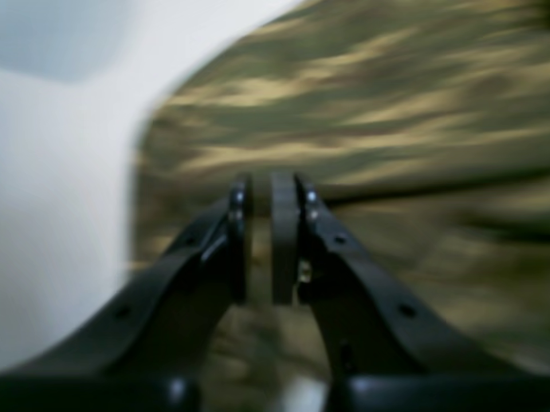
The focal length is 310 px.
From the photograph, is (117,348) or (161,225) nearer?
(117,348)

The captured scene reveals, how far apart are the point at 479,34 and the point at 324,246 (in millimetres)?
269

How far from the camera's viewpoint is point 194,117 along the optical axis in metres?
0.24

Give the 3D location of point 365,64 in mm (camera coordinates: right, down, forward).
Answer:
(72, -113, 251)

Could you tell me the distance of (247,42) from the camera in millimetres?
249

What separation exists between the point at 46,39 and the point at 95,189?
135 mm

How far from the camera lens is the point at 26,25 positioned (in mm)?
246

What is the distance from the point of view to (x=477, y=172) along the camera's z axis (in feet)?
0.66

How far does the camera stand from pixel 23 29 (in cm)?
24.6

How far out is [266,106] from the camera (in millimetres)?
243

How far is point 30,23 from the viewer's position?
0.809ft

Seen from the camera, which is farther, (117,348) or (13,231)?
(13,231)

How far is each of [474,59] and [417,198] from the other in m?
0.13

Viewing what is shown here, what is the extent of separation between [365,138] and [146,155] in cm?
16.1

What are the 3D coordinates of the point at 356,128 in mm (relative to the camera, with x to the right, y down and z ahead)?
(61, -59, 237)

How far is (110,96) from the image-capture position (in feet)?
0.78

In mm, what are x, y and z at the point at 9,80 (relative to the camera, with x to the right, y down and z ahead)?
(-208, -98, 238)

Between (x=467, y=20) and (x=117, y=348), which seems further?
(x=467, y=20)

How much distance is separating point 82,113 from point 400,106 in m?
0.24

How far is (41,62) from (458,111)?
1.063 ft

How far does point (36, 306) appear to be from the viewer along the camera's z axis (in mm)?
203
